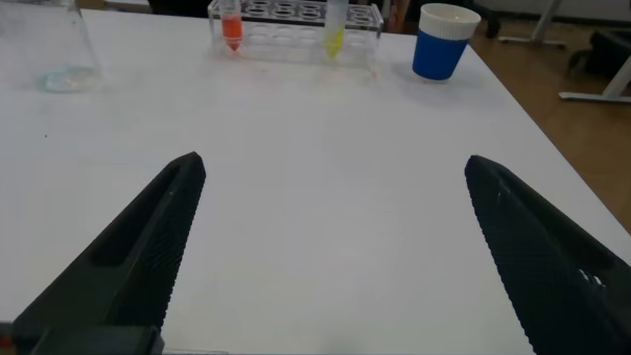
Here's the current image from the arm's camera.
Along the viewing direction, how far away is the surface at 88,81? The camera is 0.414 m from the surface at 88,81.
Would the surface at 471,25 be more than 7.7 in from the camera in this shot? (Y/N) Y
